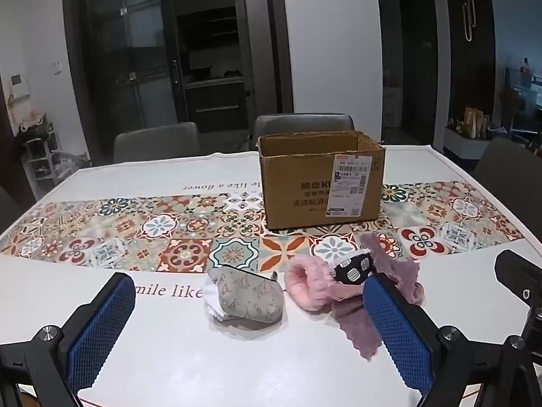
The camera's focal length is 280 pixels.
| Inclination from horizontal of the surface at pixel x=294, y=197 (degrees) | 89 |
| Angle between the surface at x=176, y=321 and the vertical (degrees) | 90 |
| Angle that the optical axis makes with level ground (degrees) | 30 |
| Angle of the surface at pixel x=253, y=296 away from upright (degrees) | 62 |
